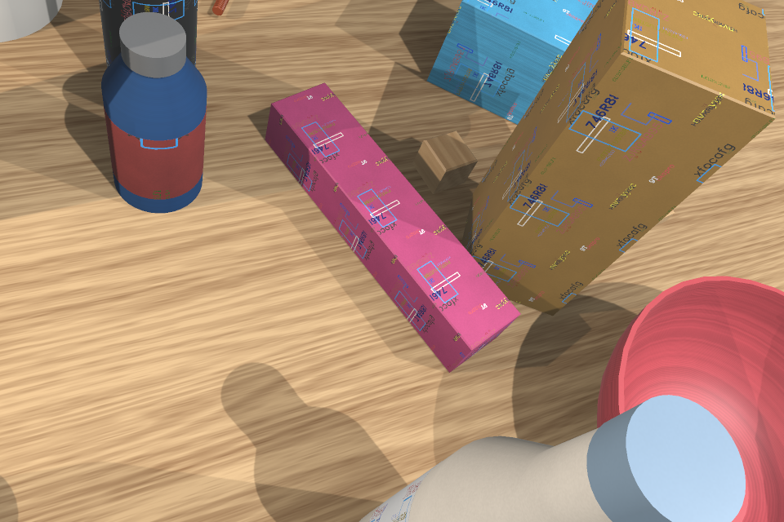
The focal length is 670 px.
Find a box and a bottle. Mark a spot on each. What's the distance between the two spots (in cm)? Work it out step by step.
Box: pixel (618, 141), depth ~ 30.8 cm
Bottle: pixel (155, 115), depth ~ 33.2 cm
Gap in the image plane ~ 22.3 cm
Depth gap = 33.2 - 30.8 = 2.4 cm
Total distance = sqrt(gap in the image plane**2 + depth gap**2) = sqrt(22.3**2 + 2.4**2) = 22.4 cm
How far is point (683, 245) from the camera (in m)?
0.509
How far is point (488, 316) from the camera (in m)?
0.385
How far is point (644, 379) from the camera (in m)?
0.422
